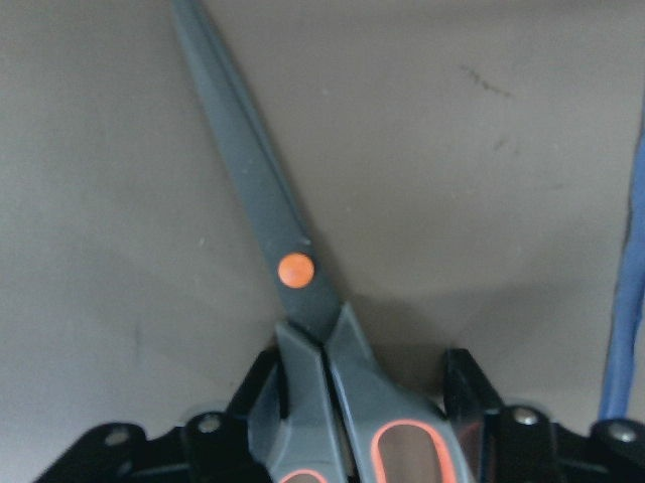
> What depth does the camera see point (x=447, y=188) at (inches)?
5.3 inches.
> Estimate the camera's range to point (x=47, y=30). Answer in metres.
0.122 metres.
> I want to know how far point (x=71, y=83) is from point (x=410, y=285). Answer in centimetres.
11.1 centimetres.
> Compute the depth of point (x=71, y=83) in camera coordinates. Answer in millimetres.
125 millimetres.
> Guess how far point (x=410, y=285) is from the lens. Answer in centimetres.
14.1 centimetres.
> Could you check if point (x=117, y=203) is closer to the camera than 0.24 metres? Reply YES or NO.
YES.
